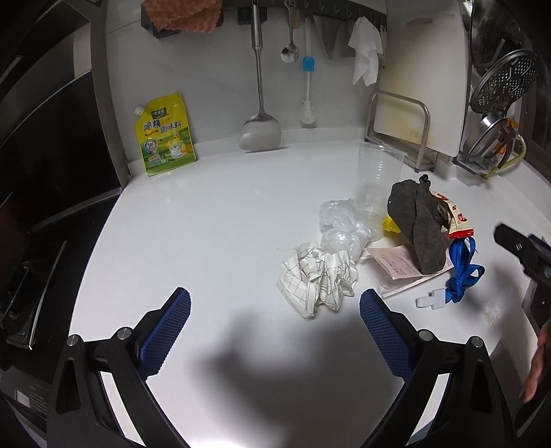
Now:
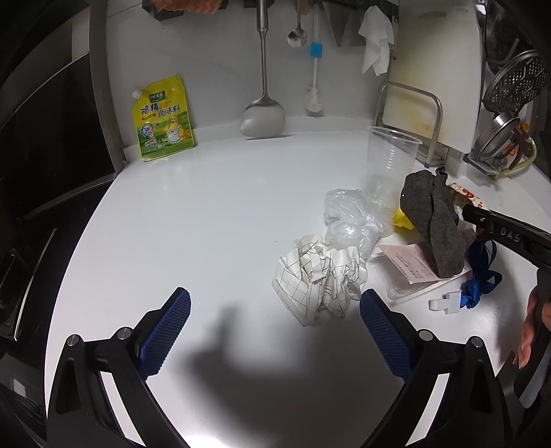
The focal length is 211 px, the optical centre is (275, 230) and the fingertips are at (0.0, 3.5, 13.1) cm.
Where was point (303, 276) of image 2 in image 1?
[302, 277]
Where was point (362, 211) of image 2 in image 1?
[352, 219]
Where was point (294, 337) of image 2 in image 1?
[297, 330]
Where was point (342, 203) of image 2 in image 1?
[334, 213]
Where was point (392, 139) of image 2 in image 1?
[380, 151]
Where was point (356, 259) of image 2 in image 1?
[346, 261]
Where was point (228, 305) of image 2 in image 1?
[237, 308]
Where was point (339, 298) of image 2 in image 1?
[333, 294]
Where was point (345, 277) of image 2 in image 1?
[338, 277]
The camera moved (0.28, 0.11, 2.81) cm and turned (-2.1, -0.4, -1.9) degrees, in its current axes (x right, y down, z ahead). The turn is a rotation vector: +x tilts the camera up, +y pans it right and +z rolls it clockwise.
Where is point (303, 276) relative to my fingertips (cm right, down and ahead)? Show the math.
In image 1: (302, 277)
Lens distortion: small
Without the rotation = (302, 277) rotated by (2.1, 0.4, 1.9) degrees = (302, 270)
Shift in y = 270 - 276 = -6 px, too small to triangulate
Depth by eye ≈ 13.6 cm
Right of the camera = (x - centre x) × depth / focal length = (303 - 275) × 13.6 / 211 = 1.8 cm
Down from the camera = (y - centre y) × depth / focal length = (276 - 230) × 13.6 / 211 = 3.0 cm
Offset = (right, down, depth) - fingertips = (1.8, 3.0, 13.6) - (0.0, 3.5, 13.1) = (1.8, -0.5, 0.5) cm
Is that point where the fingertips would close? maybe
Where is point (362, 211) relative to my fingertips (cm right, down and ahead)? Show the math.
In image 1: (352, 219)
Lens distortion: small
Without the rotation = (352, 219) rotated by (2.1, 0.4, 1.9) degrees = (354, 214)
Shift in x = 354 - 362 = -8 px, too small to triangulate
Depth by eye ≈ 18.8 cm
Right of the camera ≈ 8.2 cm
Down from the camera ≈ -1.8 cm
Offset = (right, down, depth) - fingertips = (8.2, -1.8, 18.8) - (0.0, 3.5, 13.1) = (8.2, -5.3, 5.7) cm
Is that point where the fingertips would close? no
